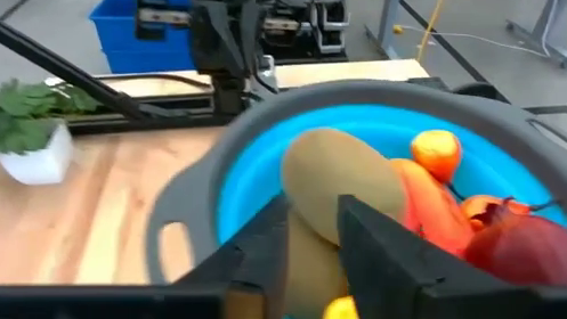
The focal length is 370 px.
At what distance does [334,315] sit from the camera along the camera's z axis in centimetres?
16.5

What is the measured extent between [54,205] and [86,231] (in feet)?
0.229

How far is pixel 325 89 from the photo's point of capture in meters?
0.255

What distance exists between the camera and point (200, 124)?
1.932ft

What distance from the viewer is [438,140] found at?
23.4 cm

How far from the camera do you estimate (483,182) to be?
9.35 inches

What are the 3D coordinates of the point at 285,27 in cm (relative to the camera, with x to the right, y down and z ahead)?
(0.2, -15.0, 41.6)

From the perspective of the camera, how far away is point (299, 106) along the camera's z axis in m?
0.250

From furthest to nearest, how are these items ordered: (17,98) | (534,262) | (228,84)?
(228,84) > (17,98) > (534,262)

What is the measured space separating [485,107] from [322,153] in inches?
5.04

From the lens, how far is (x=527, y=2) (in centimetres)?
319.7

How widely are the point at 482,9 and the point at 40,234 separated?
354.5cm

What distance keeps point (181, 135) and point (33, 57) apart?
22.3 centimetres

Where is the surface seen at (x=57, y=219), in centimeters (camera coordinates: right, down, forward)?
(-28.1, 7.4, 45.5)

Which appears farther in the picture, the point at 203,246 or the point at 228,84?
the point at 228,84

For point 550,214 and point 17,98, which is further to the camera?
point 17,98

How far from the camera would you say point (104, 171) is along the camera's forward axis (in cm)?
51.8

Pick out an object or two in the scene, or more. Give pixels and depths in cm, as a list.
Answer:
- dark red ball [531,246]: 15.3 cm
